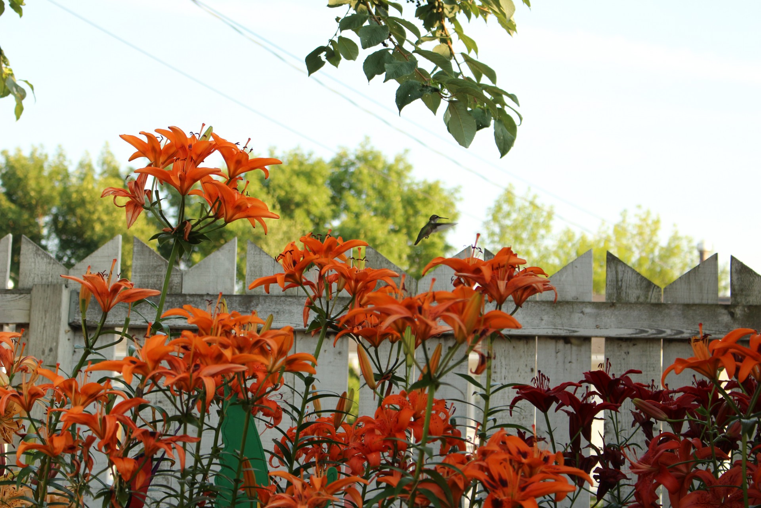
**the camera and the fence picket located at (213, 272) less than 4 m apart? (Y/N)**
Y

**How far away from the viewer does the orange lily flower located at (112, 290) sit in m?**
About 1.29 m from the camera.

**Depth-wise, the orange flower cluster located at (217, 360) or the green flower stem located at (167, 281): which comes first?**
the orange flower cluster

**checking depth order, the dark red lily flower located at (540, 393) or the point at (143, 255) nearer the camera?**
Should be the dark red lily flower located at (540, 393).

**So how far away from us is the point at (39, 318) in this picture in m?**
It's 2.23 m away.

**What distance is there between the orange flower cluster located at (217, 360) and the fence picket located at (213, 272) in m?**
Somewhere around 1.15 m.

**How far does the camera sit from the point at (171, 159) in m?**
Roughly 1.31 m from the viewpoint.

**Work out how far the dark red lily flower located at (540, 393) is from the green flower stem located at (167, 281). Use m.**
0.56 m or so.

